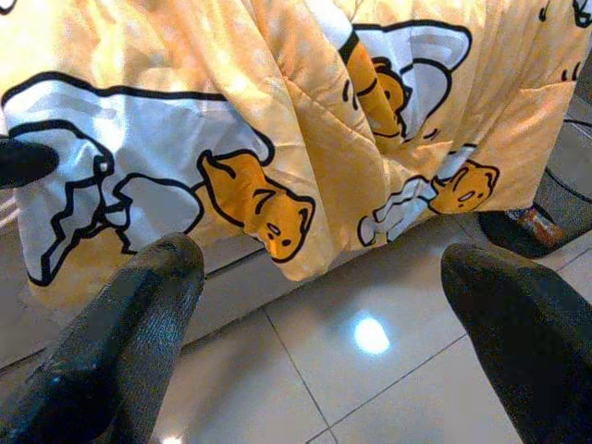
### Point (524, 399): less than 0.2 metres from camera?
Yes.

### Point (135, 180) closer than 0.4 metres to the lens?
Yes.

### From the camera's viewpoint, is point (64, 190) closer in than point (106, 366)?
No.

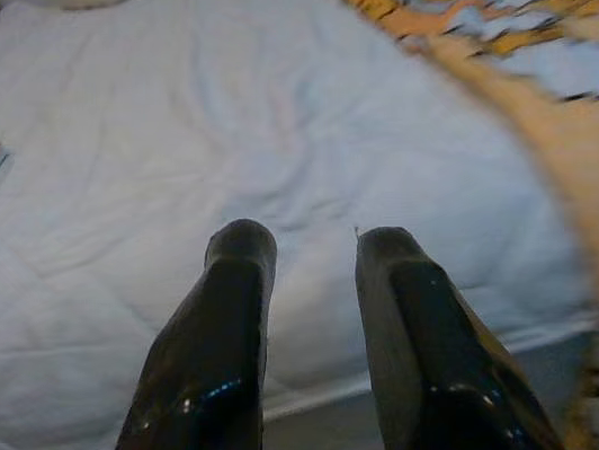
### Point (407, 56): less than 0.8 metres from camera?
Yes.

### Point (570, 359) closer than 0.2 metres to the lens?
No.

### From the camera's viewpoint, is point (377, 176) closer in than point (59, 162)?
Yes.

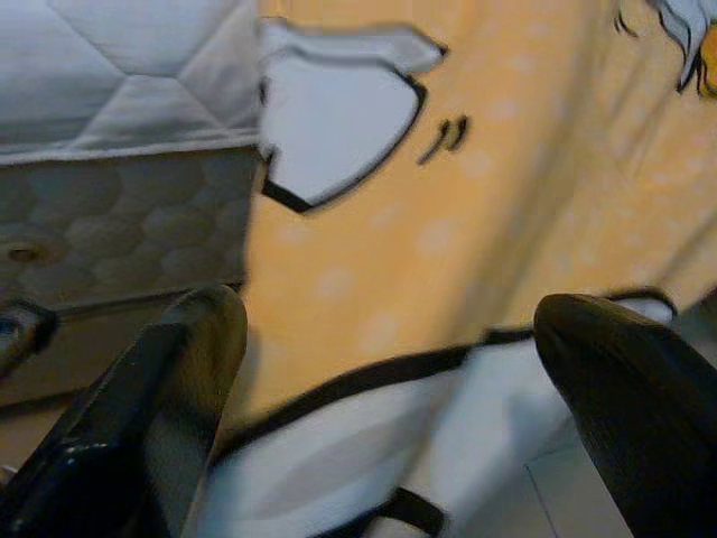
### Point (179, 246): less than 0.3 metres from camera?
No.

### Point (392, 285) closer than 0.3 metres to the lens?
Yes.

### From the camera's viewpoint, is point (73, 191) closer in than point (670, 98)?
No.

